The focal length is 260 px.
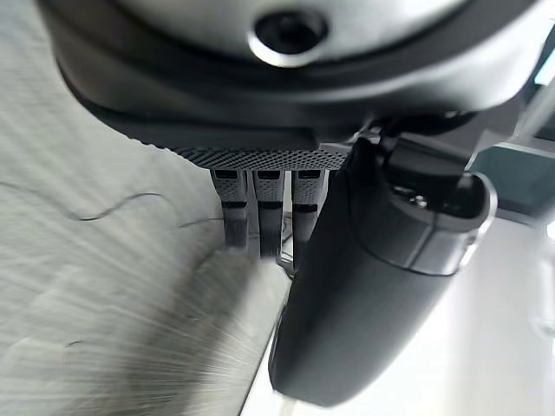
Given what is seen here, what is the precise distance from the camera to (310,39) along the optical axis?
5.38 inches

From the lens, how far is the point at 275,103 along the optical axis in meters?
0.155

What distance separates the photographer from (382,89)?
0.485 ft

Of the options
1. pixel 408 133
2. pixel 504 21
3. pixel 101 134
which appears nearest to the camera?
pixel 504 21

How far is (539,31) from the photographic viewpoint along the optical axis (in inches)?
5.13

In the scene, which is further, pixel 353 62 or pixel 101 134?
pixel 101 134

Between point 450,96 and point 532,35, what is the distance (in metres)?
0.044

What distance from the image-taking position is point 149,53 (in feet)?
0.462

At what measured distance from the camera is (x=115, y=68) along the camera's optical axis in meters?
0.145

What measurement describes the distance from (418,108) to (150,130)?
0.179 meters

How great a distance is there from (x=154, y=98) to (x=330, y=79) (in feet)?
0.343

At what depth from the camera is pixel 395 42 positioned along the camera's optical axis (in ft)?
0.448

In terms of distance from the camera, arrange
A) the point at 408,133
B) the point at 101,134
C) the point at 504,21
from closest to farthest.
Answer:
the point at 504,21 < the point at 408,133 < the point at 101,134

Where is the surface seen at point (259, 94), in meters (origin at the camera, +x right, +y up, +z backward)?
(-0.018, 0.072, -0.152)

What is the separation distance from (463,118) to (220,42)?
158mm

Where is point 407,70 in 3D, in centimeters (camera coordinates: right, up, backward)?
(6.3, 7.9, -14.1)

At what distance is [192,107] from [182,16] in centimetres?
4.4

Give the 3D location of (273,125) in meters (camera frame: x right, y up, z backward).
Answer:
(-0.011, 0.060, -0.168)

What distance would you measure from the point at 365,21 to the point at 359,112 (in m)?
0.044

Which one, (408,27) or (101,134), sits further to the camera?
(101,134)

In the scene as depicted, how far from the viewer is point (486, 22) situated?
0.127 metres

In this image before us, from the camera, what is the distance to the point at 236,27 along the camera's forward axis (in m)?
0.132
